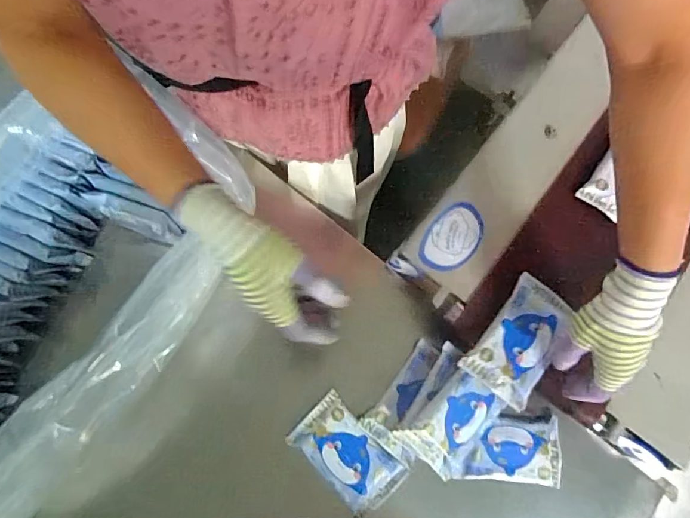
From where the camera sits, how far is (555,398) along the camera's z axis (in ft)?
1.76

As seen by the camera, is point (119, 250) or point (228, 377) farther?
point (228, 377)

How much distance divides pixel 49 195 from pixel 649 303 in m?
0.66

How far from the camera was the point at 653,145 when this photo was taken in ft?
1.11

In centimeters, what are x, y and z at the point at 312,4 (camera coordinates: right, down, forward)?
(-2.1, -16.3, 26.9)

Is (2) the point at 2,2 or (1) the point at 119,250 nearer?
(2) the point at 2,2

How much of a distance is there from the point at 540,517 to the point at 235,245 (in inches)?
21.83

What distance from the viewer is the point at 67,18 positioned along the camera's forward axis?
302 mm

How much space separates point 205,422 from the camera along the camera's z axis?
0.80m

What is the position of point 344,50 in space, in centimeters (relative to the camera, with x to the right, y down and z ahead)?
(-0.1, -15.4, 31.2)

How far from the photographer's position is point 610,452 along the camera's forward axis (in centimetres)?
58.4

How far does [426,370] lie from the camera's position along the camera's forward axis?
55.3 cm

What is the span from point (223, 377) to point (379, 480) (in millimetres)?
426

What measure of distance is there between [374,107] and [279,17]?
0.22 m

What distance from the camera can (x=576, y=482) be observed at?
22.95 inches

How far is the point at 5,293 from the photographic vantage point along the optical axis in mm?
484

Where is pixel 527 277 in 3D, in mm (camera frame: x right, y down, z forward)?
(225, 23, 519)

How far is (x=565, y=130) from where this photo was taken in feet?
1.92

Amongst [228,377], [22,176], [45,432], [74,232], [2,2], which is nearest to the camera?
[2,2]

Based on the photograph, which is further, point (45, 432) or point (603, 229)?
point (603, 229)

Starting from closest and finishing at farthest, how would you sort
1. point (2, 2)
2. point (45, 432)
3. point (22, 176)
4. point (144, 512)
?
point (2, 2)
point (45, 432)
point (22, 176)
point (144, 512)

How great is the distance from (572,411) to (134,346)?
0.51 m

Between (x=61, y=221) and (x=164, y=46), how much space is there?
325 mm
